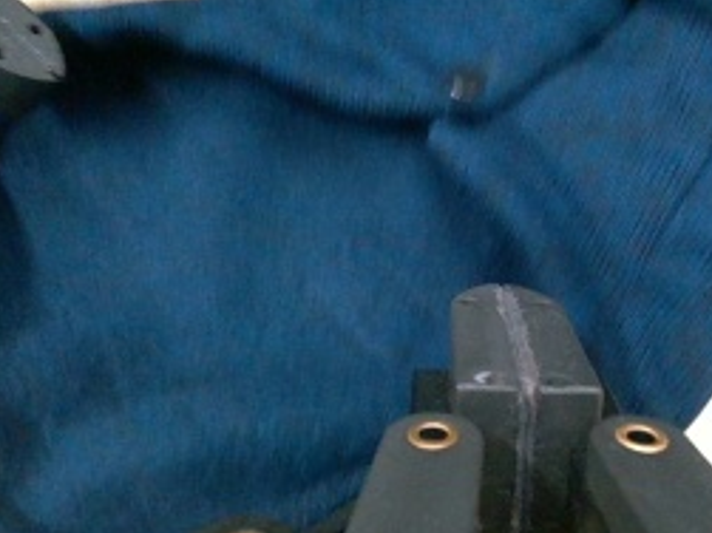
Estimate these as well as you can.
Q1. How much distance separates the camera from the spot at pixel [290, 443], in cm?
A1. 13 cm

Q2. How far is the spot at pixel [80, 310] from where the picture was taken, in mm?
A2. 171 mm

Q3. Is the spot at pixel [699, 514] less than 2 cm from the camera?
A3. nope

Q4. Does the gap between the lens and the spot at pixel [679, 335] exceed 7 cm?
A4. yep

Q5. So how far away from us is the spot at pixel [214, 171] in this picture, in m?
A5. 0.19 m

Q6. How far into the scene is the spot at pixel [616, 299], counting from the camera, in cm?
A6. 14 cm

